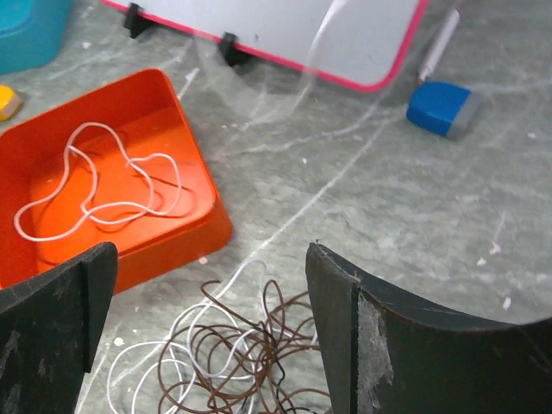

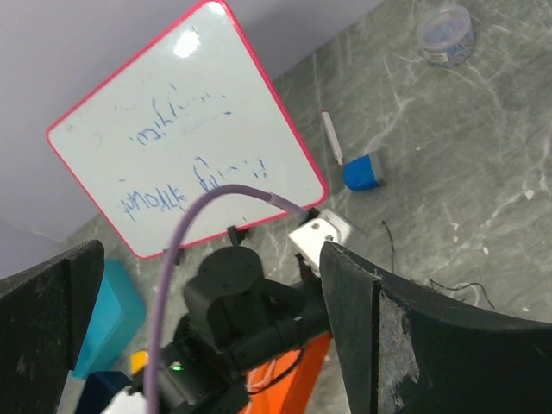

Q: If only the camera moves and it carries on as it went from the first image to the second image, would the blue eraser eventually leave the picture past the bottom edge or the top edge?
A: the bottom edge
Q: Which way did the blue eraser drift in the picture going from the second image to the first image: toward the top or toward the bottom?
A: toward the top
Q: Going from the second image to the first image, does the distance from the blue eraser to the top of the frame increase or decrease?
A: decrease
